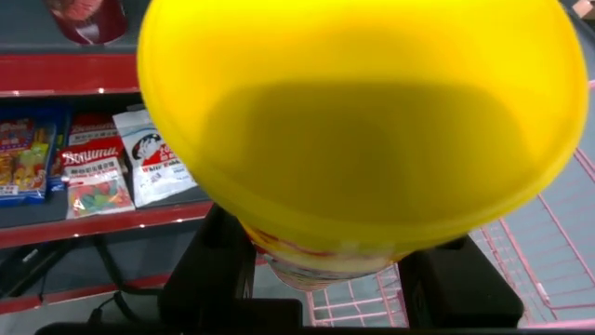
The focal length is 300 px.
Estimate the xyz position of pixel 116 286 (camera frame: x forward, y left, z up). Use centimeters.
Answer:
(94.1, 55.5, -36.0)

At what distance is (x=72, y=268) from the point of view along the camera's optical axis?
3.102 ft

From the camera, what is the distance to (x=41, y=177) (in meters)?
0.633

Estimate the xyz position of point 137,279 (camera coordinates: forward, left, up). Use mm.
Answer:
(962, 502, -347)

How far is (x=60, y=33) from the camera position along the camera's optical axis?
1.035 feet

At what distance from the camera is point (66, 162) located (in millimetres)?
649

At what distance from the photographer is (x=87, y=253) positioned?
3.176 feet

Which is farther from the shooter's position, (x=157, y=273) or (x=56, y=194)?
(x=157, y=273)

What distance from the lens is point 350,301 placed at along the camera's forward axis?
108.5 cm

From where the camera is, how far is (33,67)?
0.304 meters

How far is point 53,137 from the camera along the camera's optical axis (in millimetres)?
677

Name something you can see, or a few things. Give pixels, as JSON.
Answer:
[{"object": "yellow-lidded chip can", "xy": [362, 121]}]

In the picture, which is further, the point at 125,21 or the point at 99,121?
the point at 99,121

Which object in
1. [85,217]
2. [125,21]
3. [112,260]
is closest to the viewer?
[125,21]

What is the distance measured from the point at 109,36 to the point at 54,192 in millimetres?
493

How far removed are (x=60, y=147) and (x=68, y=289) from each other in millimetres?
499

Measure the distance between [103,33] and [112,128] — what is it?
485mm

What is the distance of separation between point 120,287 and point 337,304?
0.708 meters
